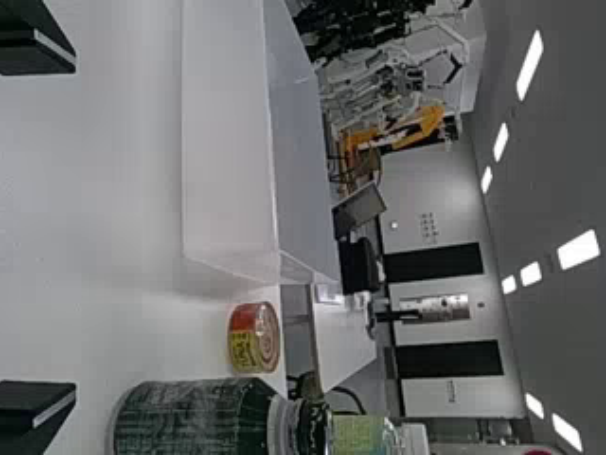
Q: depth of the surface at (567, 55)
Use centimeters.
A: 437.6 cm
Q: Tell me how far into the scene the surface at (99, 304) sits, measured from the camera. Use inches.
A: 9.9 in
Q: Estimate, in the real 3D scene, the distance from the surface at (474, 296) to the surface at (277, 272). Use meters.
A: 7.492 m
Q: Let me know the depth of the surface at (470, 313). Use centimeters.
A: 724.2 cm
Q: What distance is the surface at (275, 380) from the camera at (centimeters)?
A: 51.2 cm
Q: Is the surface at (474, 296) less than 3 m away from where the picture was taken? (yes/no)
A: no
